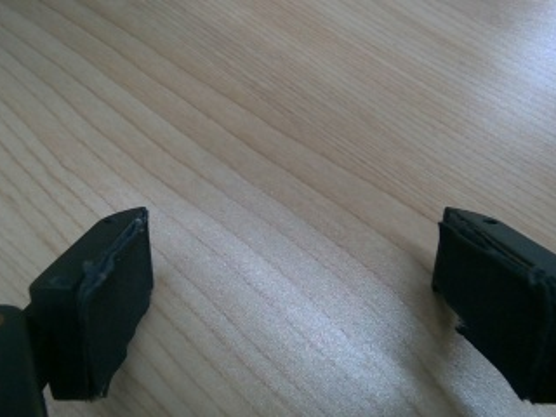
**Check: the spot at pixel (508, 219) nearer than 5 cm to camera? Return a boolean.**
False

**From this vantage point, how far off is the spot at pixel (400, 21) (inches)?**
6.3

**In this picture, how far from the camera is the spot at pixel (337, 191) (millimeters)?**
118

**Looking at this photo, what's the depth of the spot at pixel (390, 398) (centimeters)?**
9.1

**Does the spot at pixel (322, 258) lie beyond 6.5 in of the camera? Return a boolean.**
False

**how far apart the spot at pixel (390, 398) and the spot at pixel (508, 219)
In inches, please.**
2.5

